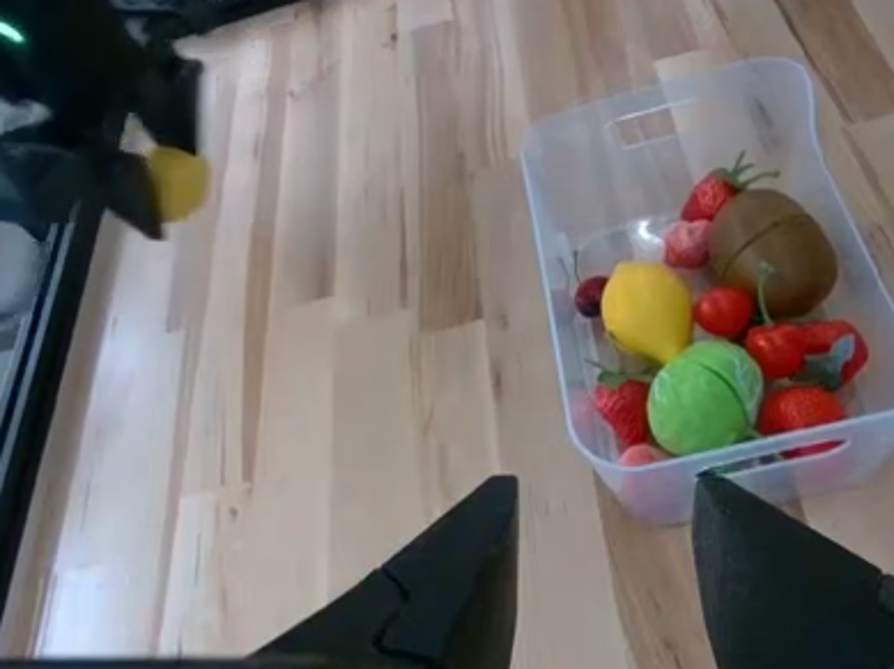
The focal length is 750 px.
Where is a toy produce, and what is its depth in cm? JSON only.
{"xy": [722, 306], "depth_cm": 33.4}
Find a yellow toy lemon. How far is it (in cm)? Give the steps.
Position in the image: (646, 295)
Edge pixels: (648, 263), (648, 357)
Size in pixels = 357 - 263 = 94 px
Actual size ≈ 4.6 cm
Distance from the camera = focal length · actual size / size in pixels = 750 · 4.6 / 94 = 36.7 cm
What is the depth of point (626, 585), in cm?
32.0
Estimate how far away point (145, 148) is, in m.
0.373
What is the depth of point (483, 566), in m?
0.075
